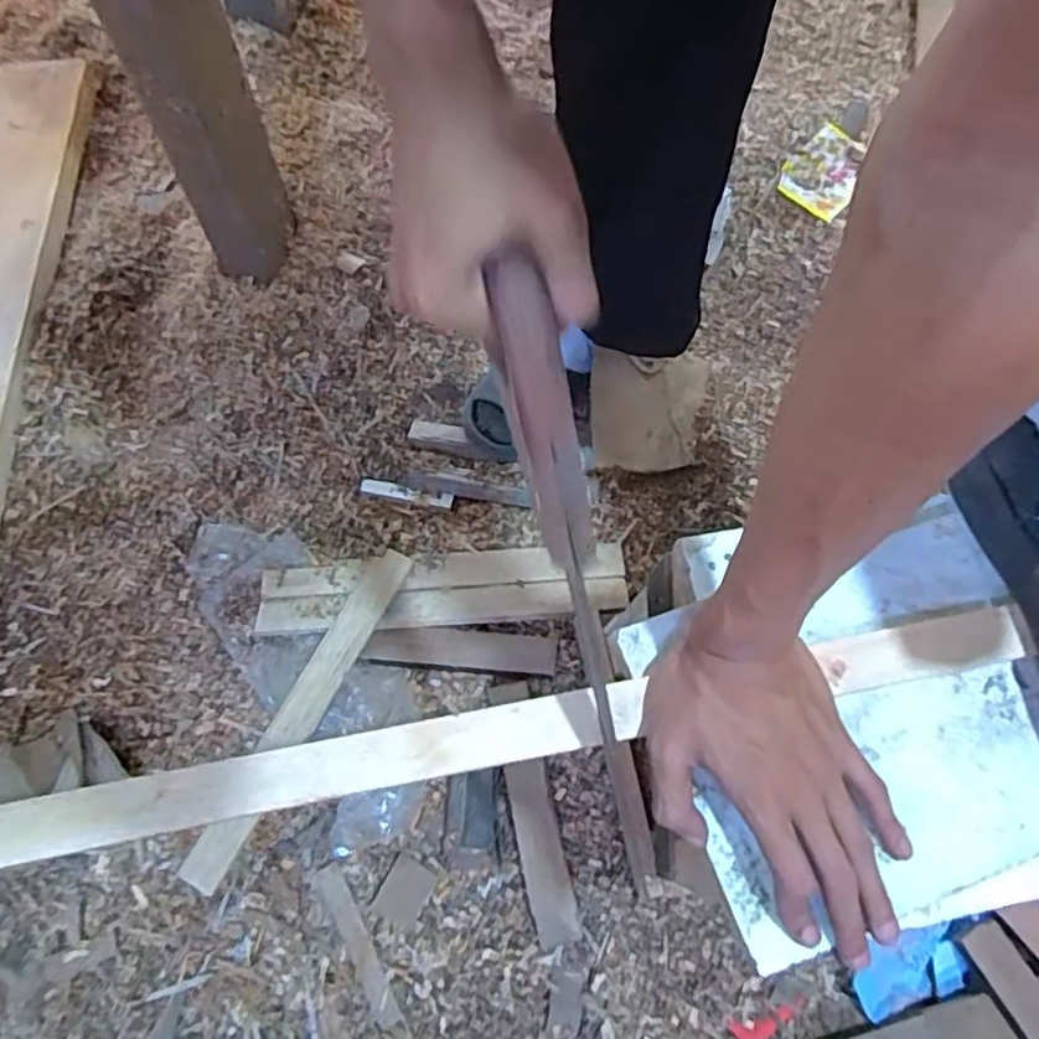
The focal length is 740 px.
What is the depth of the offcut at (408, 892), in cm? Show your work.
Opposite edges: (419, 862), (386, 922)
Physical size ≈ 6.2 cm
Size in pixels = √((419 - 386)² + (922 - 862)²) = 68 px
Depth = focal length × physical size / size in pixels = 740 × 6.2 / 68 = 67.5 cm
